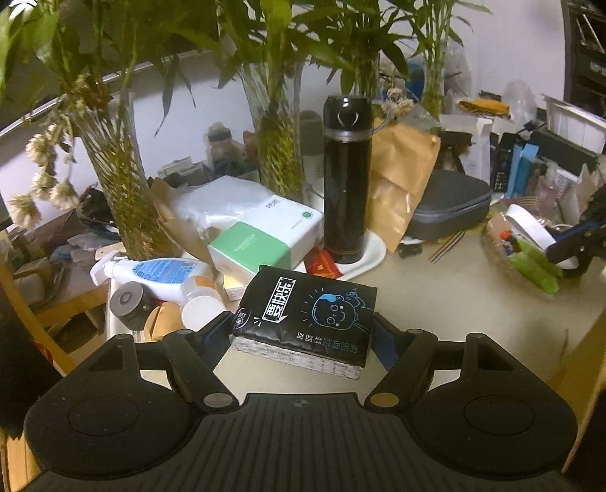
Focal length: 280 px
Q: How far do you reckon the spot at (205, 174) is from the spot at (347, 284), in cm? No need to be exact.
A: 75 cm
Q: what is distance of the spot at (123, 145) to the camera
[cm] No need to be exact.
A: 33 cm
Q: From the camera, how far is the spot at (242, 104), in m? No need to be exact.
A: 0.83 m
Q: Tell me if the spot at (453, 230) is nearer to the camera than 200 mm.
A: no
